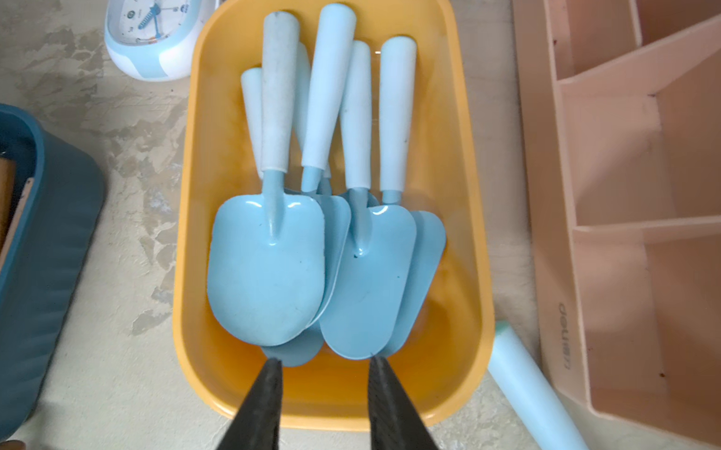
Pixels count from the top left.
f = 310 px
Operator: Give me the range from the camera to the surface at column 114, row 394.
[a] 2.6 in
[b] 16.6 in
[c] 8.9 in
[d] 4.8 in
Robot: [c] 8.9 in
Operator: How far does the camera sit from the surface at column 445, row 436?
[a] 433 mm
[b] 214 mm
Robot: [b] 214 mm
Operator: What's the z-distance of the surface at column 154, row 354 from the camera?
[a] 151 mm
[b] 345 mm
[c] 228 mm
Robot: [c] 228 mm
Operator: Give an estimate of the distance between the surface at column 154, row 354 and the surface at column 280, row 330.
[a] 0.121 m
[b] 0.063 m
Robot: [a] 0.121 m
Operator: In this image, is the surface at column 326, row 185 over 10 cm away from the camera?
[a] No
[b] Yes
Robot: [b] Yes
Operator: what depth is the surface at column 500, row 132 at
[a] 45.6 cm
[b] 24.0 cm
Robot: [b] 24.0 cm
